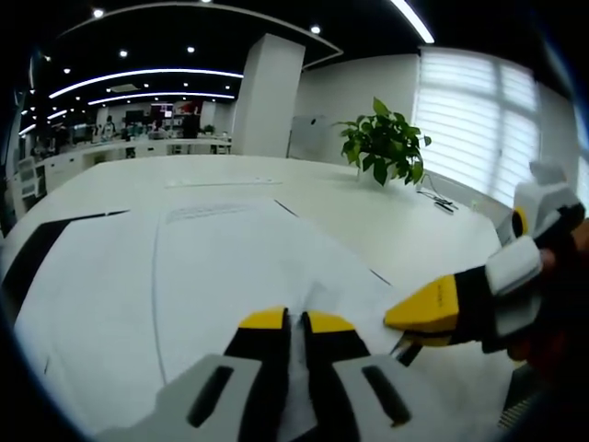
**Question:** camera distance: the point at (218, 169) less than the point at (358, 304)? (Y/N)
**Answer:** N

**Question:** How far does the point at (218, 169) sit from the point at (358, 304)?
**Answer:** Straight line: 55.1 cm.

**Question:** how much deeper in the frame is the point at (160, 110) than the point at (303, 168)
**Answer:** 240.5 cm.

